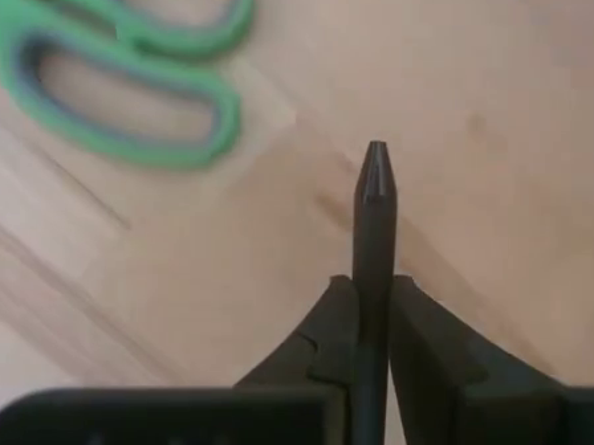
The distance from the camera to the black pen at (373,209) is nine centimetres.
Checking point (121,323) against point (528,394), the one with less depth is point (528,394).
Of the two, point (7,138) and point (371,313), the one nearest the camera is point (371,313).
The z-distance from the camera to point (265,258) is fifteen centimetres.
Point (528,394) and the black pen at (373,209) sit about five centimetres from each other.
